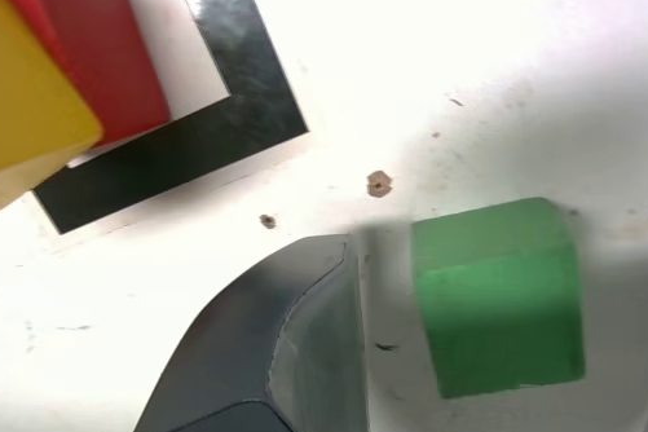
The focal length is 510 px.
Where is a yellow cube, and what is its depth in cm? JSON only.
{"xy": [16, 120], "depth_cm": 9.5}
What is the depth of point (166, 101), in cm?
15.1
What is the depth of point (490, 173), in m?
0.152
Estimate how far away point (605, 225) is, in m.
0.155
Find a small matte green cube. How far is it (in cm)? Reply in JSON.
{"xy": [497, 267], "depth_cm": 12.4}
